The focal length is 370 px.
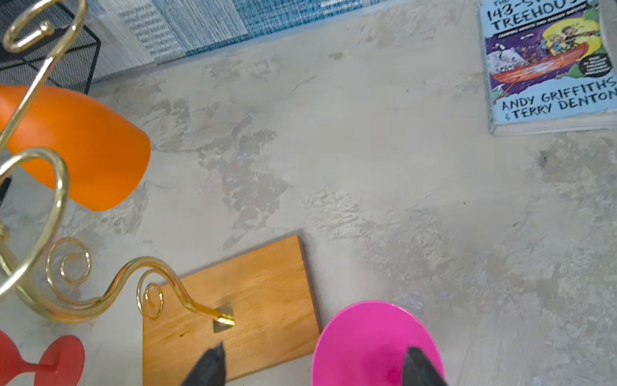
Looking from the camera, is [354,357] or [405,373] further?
[354,357]

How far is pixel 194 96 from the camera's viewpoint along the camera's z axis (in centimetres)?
62.8

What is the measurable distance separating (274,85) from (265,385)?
0.391m

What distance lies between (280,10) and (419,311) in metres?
0.498

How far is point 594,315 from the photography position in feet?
1.155

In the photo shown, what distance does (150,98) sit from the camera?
2.164 feet

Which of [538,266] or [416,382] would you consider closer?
[416,382]

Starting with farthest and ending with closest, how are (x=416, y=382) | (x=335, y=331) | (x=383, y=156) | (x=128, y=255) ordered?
(x=128, y=255)
(x=383, y=156)
(x=335, y=331)
(x=416, y=382)

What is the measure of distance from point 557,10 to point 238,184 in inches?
18.35

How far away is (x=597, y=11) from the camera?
420mm

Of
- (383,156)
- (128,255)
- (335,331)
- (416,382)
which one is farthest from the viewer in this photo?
(128,255)

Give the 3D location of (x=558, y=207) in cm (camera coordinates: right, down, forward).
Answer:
(26.7, 1.4, 39.4)

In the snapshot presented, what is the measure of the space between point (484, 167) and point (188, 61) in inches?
20.77

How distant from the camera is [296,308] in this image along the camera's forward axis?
0.417 metres

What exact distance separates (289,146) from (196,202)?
15.5 cm

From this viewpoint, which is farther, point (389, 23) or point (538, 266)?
point (389, 23)

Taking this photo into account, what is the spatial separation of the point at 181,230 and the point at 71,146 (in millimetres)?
249

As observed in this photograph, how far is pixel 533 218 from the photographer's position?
0.397 m

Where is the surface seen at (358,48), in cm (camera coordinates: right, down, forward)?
(7.7, -21.0, 56.0)

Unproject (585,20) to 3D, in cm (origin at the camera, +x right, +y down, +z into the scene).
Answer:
(33.2, -19.3, 42.5)

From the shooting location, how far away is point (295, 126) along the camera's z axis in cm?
53.9

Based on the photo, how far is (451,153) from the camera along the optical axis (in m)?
0.452

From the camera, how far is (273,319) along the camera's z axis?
421 mm
